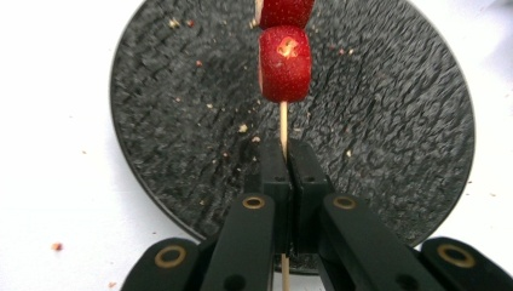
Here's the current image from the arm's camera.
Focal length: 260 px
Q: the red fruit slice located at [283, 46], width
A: The width of the red fruit slice located at [283, 46] is 0.7 in.
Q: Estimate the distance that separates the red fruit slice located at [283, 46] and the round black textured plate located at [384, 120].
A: The distance separating the red fruit slice located at [283, 46] and the round black textured plate located at [384, 120] is roughly 3.9 in.
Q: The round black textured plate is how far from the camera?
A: From the viewpoint of this photo, the round black textured plate is 6.3 in away.
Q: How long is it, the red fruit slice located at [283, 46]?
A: The physical length of the red fruit slice located at [283, 46] comes to roughly 1.0 in.
